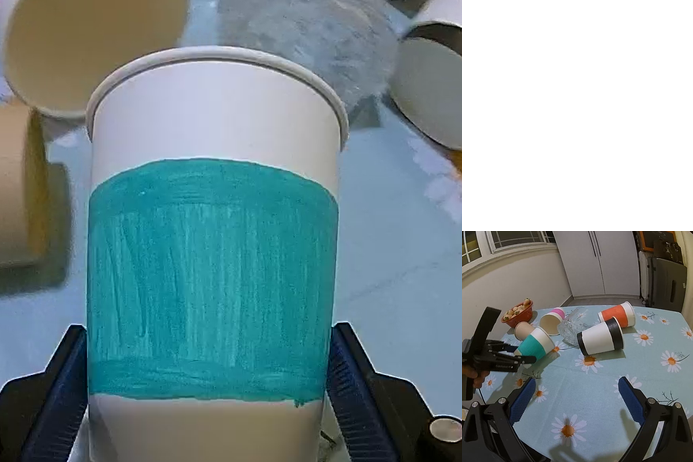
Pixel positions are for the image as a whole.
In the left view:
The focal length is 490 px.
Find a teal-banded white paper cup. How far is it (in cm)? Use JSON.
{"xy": [211, 252], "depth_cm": 9.4}
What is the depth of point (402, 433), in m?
0.077
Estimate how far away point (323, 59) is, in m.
0.174
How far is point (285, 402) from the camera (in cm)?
9.2
